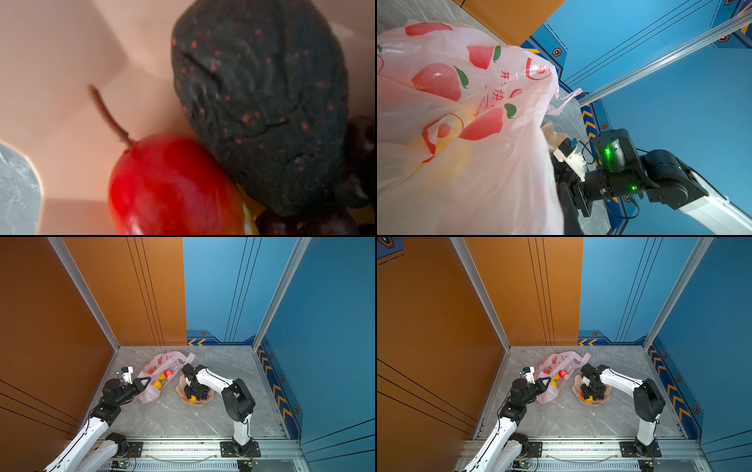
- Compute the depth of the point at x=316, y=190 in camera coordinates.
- 2.8 inches.
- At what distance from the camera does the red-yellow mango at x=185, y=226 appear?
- 2.7 inches.
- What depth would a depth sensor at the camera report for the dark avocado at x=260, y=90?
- 2.3 inches.
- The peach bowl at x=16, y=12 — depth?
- 2.7 inches.
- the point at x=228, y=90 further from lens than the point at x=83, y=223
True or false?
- False.
